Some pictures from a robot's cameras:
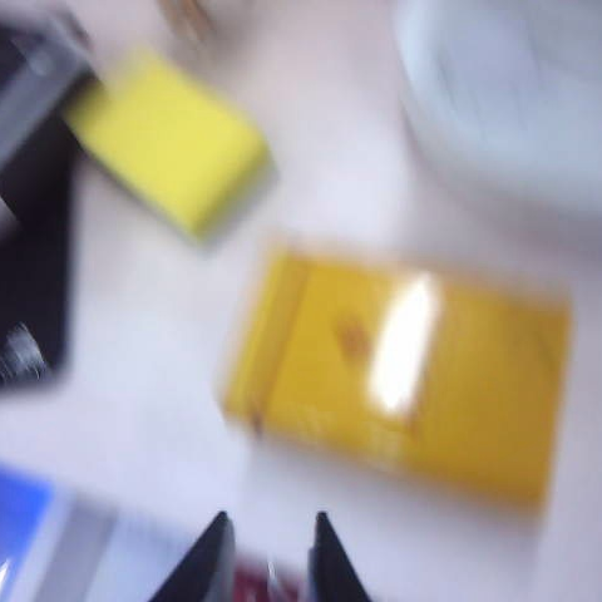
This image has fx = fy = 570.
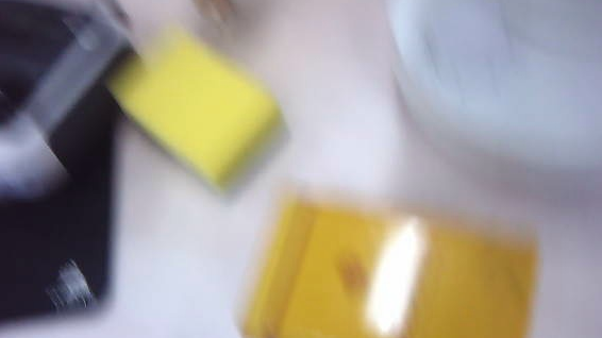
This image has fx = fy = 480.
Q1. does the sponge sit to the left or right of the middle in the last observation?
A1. left

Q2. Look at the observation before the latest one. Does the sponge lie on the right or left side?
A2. left

